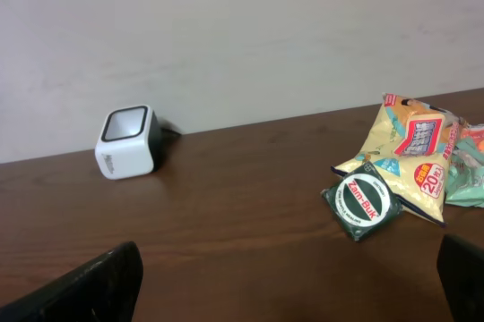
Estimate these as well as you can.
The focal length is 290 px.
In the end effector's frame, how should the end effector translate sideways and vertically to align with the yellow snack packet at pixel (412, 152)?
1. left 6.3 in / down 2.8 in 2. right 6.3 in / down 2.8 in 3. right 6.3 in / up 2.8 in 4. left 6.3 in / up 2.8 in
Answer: 2. right 6.3 in / down 2.8 in
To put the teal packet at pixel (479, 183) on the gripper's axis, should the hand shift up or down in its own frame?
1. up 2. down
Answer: 2. down
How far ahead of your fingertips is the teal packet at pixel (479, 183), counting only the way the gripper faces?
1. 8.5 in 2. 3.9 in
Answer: 1. 8.5 in
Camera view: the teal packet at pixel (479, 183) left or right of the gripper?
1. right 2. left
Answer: 1. right
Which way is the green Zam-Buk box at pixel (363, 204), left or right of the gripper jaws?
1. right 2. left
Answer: 1. right
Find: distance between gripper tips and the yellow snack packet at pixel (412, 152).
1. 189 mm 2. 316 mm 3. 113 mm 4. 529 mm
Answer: 2. 316 mm
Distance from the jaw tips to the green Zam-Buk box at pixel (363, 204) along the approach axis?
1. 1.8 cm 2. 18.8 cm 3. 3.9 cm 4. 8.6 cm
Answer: 2. 18.8 cm
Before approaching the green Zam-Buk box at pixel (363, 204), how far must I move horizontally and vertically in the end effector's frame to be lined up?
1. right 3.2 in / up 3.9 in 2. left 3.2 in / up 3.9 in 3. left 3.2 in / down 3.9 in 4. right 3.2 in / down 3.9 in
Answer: 4. right 3.2 in / down 3.9 in
